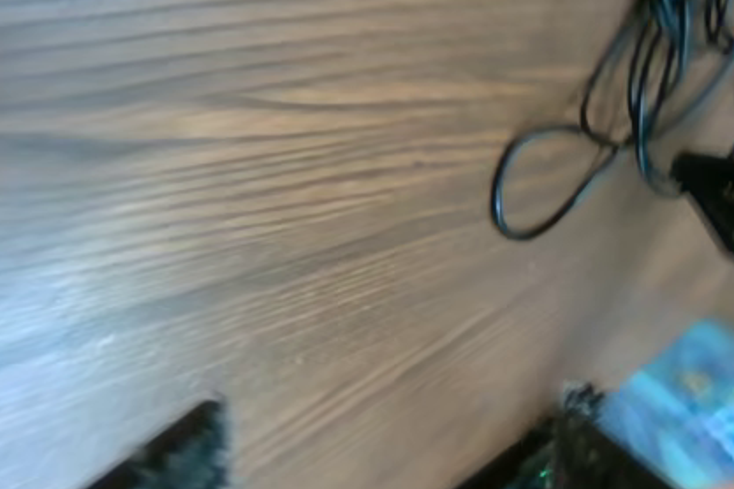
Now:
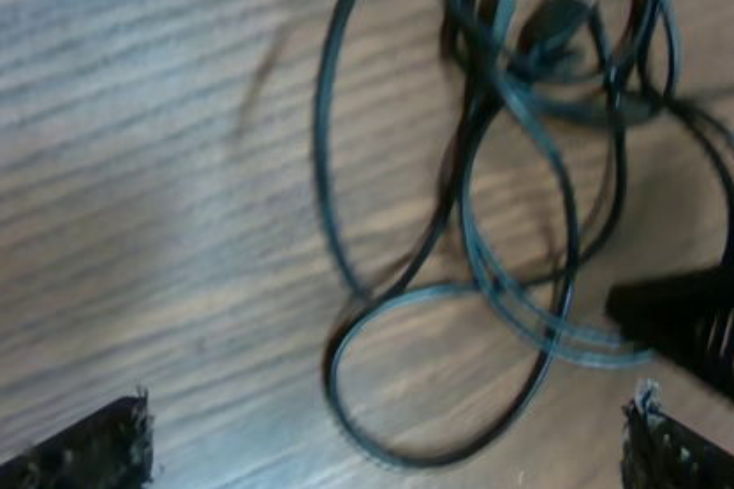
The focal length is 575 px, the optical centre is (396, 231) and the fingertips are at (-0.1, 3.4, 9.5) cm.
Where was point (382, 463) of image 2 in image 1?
[493, 231]
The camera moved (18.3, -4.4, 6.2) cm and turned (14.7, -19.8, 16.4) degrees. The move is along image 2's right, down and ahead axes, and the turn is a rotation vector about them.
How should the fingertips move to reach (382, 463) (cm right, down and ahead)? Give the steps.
Same point in image 1: (493, 231)
Lens distortion: small
Corrected for the turn = (493, 231) rotated by (-14.7, 19.8, -16.4) degrees = (743, 327)
Disparity in x = 743 − 382 = 361 px
Pixels from centre = 743 − 396 = 347 px
Depth = (focal length × move right − pixels from centre × move ahead) / disparity = (575 × 18.3 − 347 × 6.2) / 361 = (10522.5 − 2151.4) / 361 = 8371.1 / 361 = 23.2 cm
Right of the camera = (x − centre x) × depth / focal length = (382 − 396) × 23.2 / 575 = -0.6 cm
Down from the camera = (y − centre y) × depth / focal length = (463 − 231) × 23.2 / 575 = 9.4 cm
Offset = (right, down, depth) − fingertips = (-0.6, 9.4, 23.2) − (-0.1, 3.4, 9.5) = (-0.5, 6.0, 13.7) cm
Between the fingers? no
